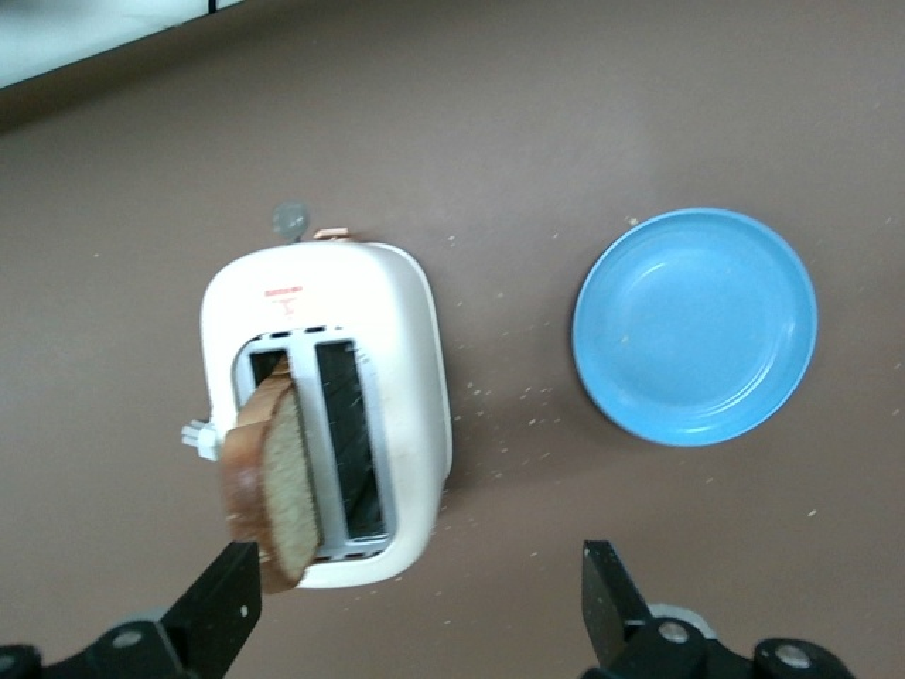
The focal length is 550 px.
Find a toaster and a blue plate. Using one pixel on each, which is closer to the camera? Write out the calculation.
Toaster: pixel (344, 307), depth ≈ 32.4 cm
Blue plate: pixel (696, 318), depth ≈ 46.8 cm
Depths: 32.4 < 46.8
Answer: toaster
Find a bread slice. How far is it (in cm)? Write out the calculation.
Position in the image: (265, 467)
Edges: (252, 395), (284, 589)
Apparent size = √((284 - 252)² + (589 - 395)²) = 197 px
Real size ≈ 10.6 cm
Distance from the camera = focal length · real size / apparent size = 550 · 10.6 / 197 = 29.6 cm
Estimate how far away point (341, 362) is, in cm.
35.0
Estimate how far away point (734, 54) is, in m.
0.445
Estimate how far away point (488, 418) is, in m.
0.495
